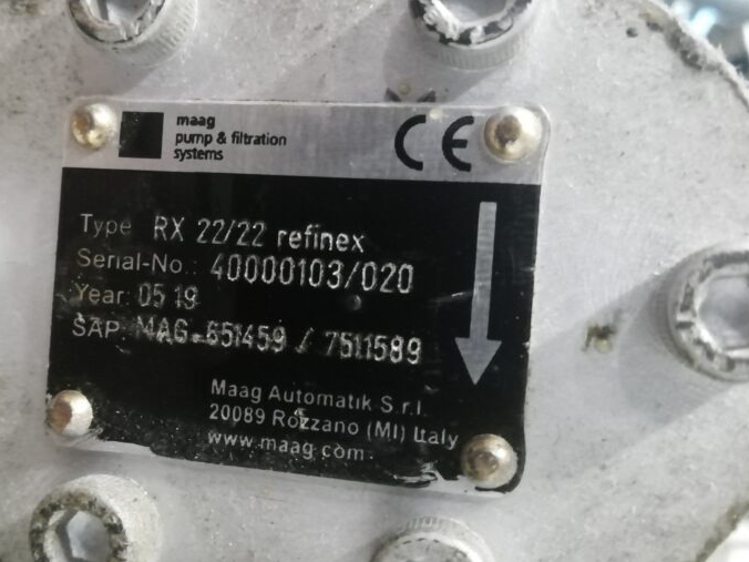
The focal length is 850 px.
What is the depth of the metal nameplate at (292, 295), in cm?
13.9
